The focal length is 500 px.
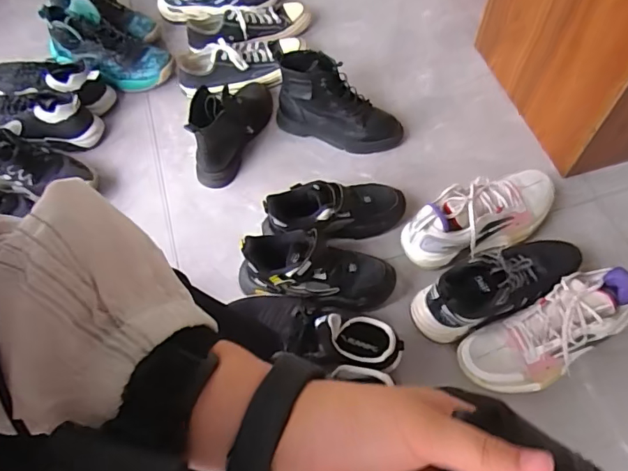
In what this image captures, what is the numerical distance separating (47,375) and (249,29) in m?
1.054

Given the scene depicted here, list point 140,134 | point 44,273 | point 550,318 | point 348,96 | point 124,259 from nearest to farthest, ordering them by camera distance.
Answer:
point 44,273, point 124,259, point 550,318, point 348,96, point 140,134

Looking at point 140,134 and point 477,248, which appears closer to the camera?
point 477,248

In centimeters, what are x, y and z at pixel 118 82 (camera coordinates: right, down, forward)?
(-45.0, -35.2, 115.0)

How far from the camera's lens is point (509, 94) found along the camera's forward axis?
3.616ft

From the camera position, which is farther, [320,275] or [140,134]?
[140,134]

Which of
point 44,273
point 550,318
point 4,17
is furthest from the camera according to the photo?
point 4,17

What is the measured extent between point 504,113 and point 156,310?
3.137 ft

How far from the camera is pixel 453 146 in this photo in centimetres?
102.5

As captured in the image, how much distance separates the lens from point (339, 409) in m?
0.248

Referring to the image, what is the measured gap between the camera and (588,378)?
2.632 ft

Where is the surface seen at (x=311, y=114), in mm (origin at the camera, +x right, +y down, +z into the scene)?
(-5, -243, 1006)

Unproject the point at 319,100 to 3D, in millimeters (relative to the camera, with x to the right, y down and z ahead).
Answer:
(10, -264, 977)

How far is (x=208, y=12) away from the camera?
4.021ft

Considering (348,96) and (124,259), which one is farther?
(348,96)

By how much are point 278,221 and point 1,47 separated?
992 millimetres

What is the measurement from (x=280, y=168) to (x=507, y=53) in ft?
1.803

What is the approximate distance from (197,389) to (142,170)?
0.839 m

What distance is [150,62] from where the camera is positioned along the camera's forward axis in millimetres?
1129

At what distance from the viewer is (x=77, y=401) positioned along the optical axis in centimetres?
25.5

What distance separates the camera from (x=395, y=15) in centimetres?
123.9

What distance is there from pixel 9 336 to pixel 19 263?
38 millimetres

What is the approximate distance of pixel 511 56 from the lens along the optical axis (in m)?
1.068
